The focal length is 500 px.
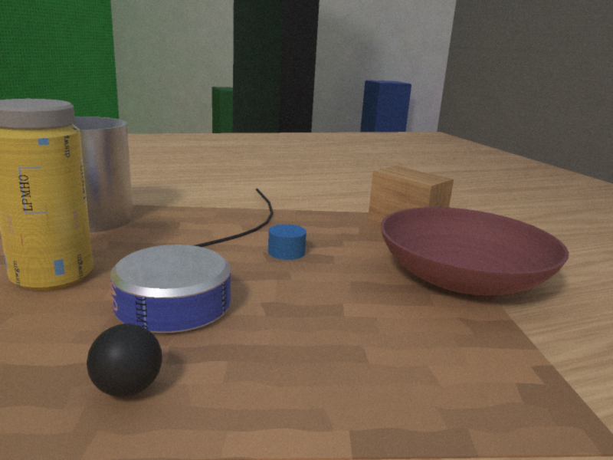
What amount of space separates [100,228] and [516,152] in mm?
857

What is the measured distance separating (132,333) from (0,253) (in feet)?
0.834

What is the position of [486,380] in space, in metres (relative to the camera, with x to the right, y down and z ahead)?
(0.113, 0.095, 0.316)

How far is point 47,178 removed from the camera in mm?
359

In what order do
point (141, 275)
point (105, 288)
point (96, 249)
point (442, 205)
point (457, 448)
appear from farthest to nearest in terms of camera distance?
1. point (442, 205)
2. point (96, 249)
3. point (105, 288)
4. point (141, 275)
5. point (457, 448)

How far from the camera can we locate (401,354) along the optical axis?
0.338 m

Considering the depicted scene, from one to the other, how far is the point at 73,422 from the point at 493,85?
1074mm

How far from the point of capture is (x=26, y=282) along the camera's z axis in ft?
1.253

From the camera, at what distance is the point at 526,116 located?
3.342ft

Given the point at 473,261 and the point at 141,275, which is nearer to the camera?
the point at 141,275

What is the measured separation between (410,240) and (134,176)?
1.390 ft

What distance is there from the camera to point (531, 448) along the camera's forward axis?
264mm

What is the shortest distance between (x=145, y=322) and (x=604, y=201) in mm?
691

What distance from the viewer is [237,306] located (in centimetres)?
38.6

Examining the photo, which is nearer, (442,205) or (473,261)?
(473,261)

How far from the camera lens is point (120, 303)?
0.342 metres

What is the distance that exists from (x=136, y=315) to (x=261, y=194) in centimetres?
34.2

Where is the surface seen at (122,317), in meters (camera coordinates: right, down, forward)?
(-0.126, 0.060, 0.345)

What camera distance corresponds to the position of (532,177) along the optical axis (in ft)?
2.827

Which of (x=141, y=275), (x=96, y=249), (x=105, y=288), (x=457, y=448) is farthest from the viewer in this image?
(x=96, y=249)

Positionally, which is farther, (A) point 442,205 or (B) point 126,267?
(A) point 442,205

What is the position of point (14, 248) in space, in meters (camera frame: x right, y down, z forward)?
(-0.217, 0.014, 0.374)

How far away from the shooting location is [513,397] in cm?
30.2
